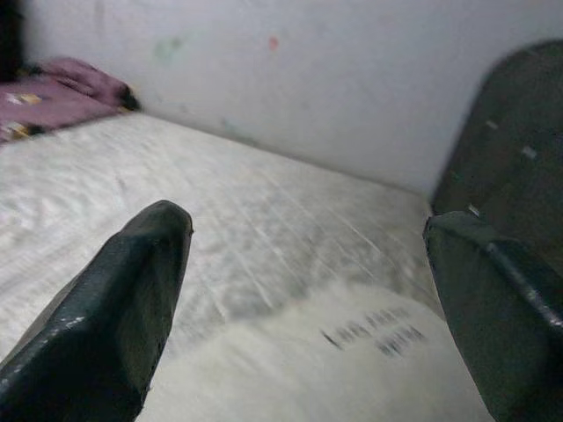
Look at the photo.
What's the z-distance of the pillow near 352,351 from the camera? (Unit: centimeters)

42.9 centimetres

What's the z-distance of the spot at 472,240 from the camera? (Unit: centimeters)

7.9 centimetres

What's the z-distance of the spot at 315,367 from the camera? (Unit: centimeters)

40.0 centimetres

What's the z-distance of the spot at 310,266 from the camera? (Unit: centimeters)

83.7 centimetres

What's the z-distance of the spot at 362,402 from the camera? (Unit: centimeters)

37.5 centimetres

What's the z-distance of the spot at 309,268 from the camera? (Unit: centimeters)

83.0 centimetres

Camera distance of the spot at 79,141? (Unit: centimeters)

117.7 centimetres

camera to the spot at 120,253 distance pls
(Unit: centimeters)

6.9 centimetres

